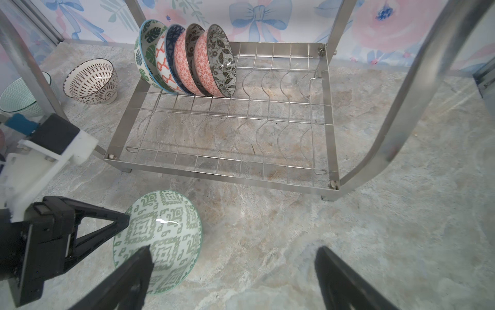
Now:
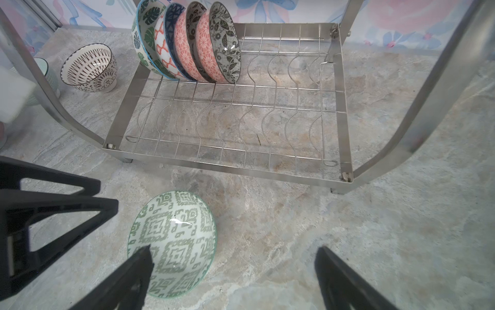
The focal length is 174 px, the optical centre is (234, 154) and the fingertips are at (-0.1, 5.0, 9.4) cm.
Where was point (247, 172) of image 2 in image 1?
[242, 181]
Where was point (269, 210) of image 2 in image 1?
[263, 217]
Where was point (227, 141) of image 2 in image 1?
[223, 151]
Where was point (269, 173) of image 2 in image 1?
[263, 181]
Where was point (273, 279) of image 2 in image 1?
[268, 284]
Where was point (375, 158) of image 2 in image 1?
[358, 166]
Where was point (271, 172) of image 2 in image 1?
[265, 181]
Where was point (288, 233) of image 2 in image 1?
[282, 239]
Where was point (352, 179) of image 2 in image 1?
[339, 187]
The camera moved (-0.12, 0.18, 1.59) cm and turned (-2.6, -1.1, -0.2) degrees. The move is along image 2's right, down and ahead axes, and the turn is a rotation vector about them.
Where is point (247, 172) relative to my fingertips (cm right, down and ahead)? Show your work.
In image 1: (242, 181)
Lens distortion: small
Without the rotation = (242, 181) rotated by (2.6, 1.1, 0.2) degrees = (245, 173)
Disparity in x = 245 − 247 = -2 px, too small to triangulate
Depth by eye ≈ 27.0 cm
Right of the camera ≈ 2.0 cm
Down from the camera ≈ 2.6 cm
Offset = (right, down, depth) − fingertips = (2.0, 2.6, 27.0) − (-0.1, 5.0, 9.4) = (2.1, -2.4, 17.6) cm
Between the fingers? no
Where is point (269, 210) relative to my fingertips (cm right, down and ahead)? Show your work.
In image 1: (263, 217)
Lens distortion: small
Without the rotation = (263, 217) rotated by (2.6, 1.1, 0.2) degrees = (266, 209)
Disparity in x = 266 − 269 = -3 px, too small to triangulate
Depth by eye ≈ 27.7 cm
Right of the camera ≈ 5.6 cm
Down from the camera ≈ 8.3 cm
Offset = (right, down, depth) − fingertips = (5.6, 8.3, 27.7) − (-0.1, 5.0, 9.4) = (5.7, 3.3, 18.3) cm
Between the fingers? no
